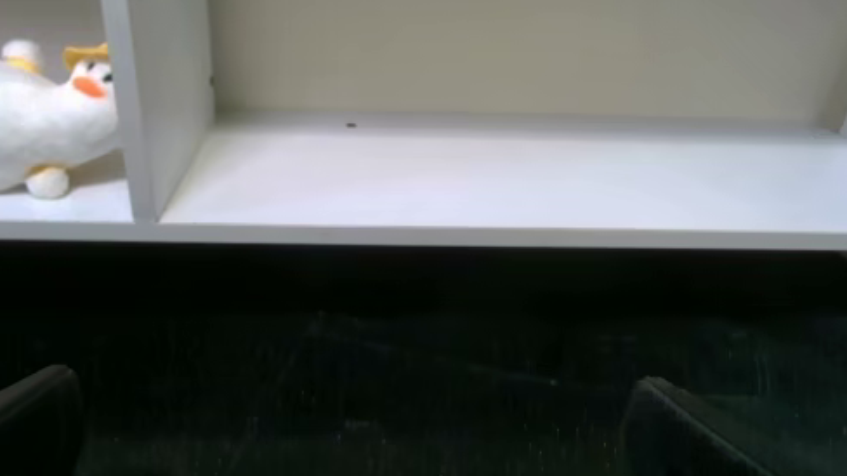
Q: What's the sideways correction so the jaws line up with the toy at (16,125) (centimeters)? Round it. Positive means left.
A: +20
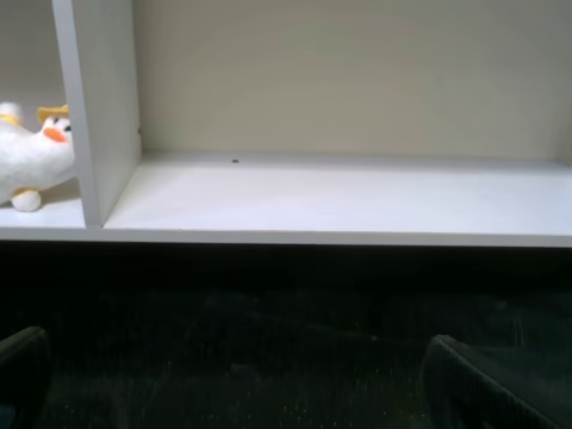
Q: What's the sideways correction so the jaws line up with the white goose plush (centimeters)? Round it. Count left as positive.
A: +20
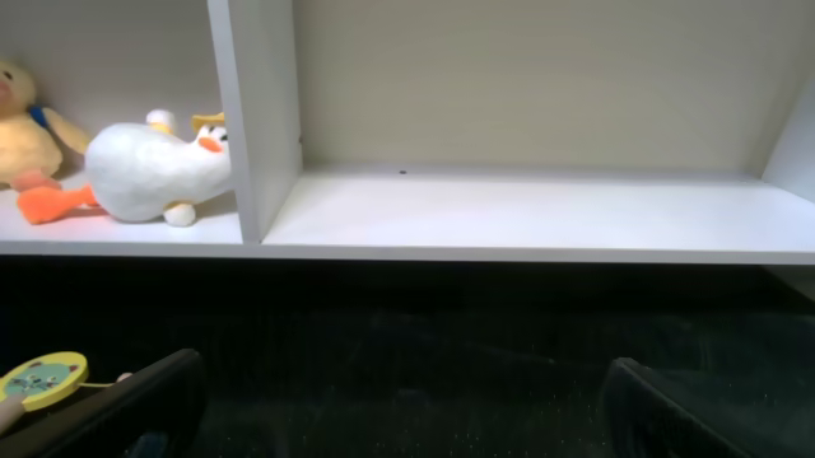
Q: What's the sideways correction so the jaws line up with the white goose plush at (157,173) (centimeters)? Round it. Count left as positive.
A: +20
